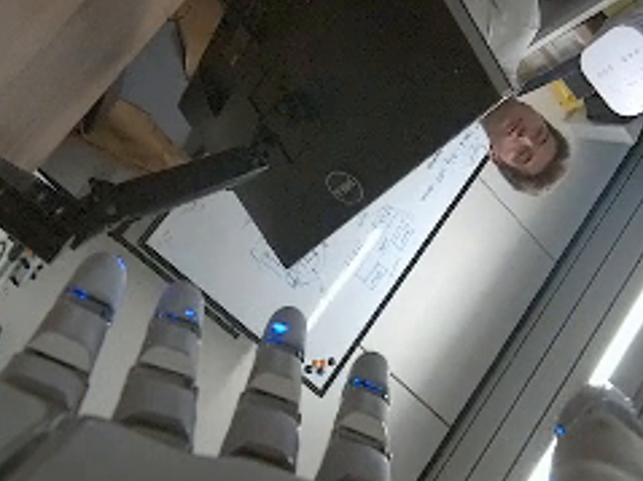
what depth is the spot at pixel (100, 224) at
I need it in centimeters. 77.9
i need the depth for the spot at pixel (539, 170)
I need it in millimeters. 1647
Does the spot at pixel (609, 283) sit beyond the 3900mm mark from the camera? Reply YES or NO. NO
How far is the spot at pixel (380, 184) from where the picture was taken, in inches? 36.2
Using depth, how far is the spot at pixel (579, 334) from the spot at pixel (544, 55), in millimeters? 998
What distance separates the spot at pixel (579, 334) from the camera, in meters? 2.131
